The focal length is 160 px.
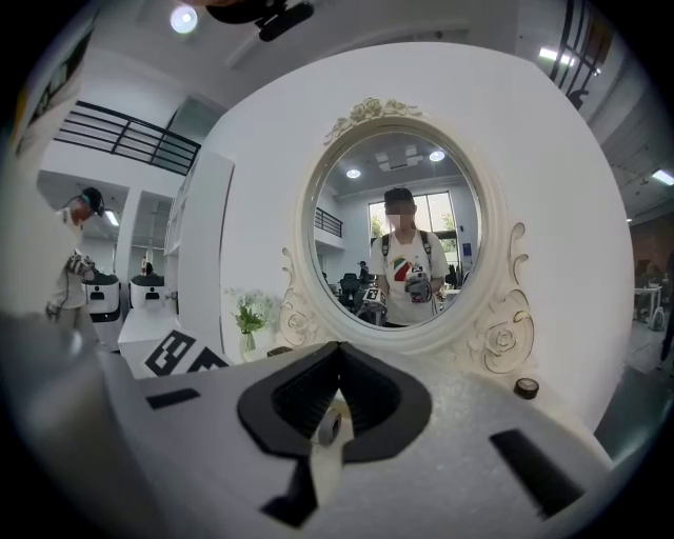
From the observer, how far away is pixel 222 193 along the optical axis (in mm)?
865

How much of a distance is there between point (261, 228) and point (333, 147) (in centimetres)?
40.6

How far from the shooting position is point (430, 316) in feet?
1.027

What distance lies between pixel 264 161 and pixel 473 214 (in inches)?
34.08

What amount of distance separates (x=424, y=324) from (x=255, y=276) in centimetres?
60.6

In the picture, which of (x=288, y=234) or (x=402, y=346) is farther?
(x=288, y=234)

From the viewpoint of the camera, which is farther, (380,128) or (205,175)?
(205,175)

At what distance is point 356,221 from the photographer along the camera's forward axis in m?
0.422

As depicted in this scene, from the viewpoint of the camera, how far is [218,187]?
839 millimetres

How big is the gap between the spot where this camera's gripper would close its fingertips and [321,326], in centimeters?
33.4

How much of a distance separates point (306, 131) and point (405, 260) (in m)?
0.638

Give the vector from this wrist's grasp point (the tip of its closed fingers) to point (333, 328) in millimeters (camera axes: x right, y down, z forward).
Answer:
(-7, 107, 279)

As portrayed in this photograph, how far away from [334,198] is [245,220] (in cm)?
49.4

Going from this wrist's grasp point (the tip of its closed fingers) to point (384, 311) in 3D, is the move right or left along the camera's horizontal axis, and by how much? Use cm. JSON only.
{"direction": "right", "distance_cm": 11.8}

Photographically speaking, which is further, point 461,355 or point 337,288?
point 337,288

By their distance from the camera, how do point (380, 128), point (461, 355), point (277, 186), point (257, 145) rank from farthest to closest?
point (257, 145), point (277, 186), point (380, 128), point (461, 355)

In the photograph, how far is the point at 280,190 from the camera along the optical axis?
55.9cm

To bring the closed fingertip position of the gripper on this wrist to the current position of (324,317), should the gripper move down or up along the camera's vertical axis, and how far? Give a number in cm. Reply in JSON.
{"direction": "down", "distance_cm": 8.1}

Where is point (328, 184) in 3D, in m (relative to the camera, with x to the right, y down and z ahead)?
(-0.035, -0.259, 0.472)

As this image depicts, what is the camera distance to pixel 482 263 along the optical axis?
0.246 meters

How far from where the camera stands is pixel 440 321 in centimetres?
28.7

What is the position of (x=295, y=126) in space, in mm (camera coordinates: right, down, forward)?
(-198, -636, 574)

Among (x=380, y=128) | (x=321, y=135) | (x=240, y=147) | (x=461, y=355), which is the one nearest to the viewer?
(x=461, y=355)

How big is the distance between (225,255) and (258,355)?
666mm

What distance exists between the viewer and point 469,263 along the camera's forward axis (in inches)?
11.06

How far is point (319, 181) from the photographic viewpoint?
0.471m

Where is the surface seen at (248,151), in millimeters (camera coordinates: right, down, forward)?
(-586, -742, 808)
